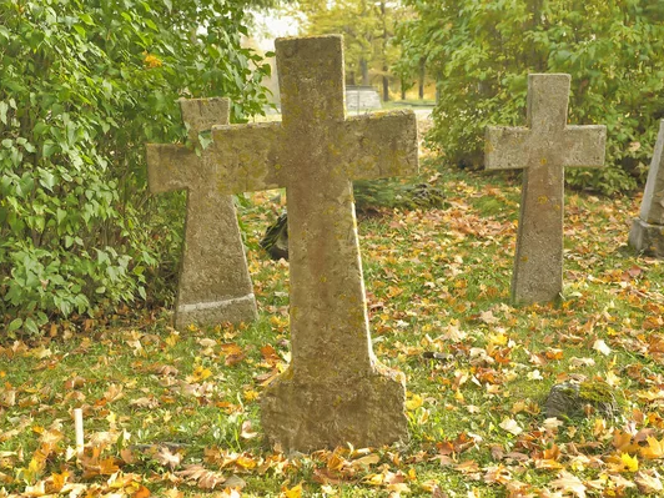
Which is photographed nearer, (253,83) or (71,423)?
(71,423)

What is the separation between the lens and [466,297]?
21.2 feet

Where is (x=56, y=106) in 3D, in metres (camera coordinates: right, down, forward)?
(-1.87, -0.97, 4.79)

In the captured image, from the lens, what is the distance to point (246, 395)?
4411 millimetres

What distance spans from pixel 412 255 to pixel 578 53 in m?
4.03

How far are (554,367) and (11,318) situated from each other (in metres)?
4.03

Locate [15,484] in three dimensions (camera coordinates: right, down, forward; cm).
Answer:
(-149, 111, 332)

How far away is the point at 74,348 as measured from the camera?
211 inches

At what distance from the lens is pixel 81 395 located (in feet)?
14.4

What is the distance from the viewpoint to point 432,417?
3983mm

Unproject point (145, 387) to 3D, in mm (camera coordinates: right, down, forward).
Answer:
(-1226, 910, 4619)

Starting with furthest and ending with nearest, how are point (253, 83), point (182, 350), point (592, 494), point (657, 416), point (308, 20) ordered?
point (308, 20) → point (253, 83) → point (182, 350) → point (657, 416) → point (592, 494)

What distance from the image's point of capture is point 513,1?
9.96 meters

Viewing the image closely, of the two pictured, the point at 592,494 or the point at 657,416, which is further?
the point at 657,416

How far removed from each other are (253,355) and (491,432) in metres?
2.03

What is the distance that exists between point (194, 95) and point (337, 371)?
3.32 meters

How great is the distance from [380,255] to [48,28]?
4.33 m

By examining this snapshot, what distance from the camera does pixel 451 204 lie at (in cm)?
1036

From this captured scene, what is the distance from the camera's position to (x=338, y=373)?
369 centimetres

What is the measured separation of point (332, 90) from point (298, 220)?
67 cm

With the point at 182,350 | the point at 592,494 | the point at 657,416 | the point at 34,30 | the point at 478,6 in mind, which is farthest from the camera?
the point at 478,6

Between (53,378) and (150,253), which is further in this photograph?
(150,253)

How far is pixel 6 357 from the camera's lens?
511 centimetres
